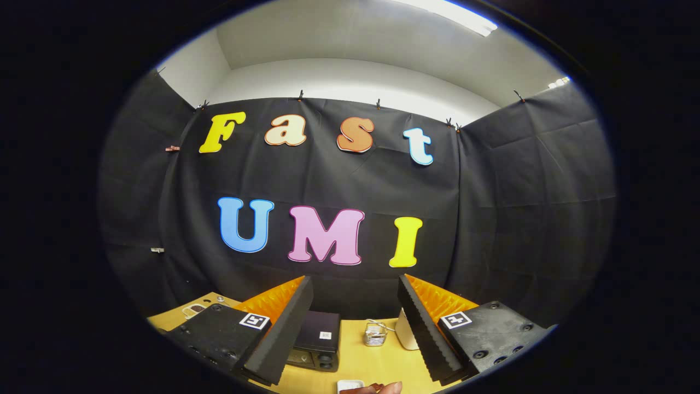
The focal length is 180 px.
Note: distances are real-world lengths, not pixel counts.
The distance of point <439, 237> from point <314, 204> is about 680mm.
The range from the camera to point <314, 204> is 805mm.
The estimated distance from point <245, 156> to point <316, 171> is 408mm.
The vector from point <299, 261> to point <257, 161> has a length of 602mm.
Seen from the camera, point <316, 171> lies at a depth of 830mm.
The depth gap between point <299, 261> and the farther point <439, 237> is 120mm.
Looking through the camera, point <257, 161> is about 793mm away.
